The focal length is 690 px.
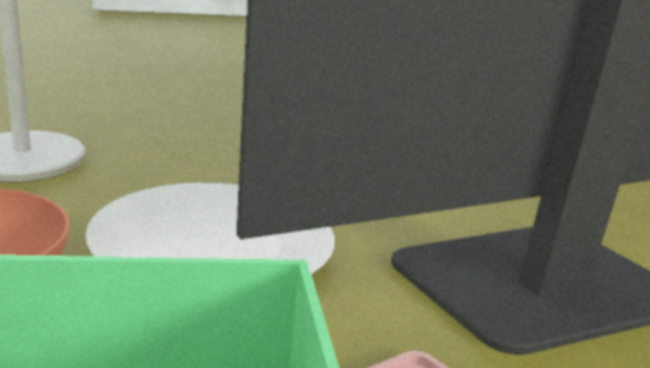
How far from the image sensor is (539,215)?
61.4 centimetres

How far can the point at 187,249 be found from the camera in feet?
2.124

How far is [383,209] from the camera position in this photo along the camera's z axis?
53.7cm

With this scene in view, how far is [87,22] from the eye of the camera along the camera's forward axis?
1.708 metres

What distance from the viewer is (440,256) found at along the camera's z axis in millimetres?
675

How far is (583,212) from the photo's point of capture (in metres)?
0.605

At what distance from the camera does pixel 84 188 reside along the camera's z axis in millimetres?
766

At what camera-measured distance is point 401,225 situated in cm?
75.5
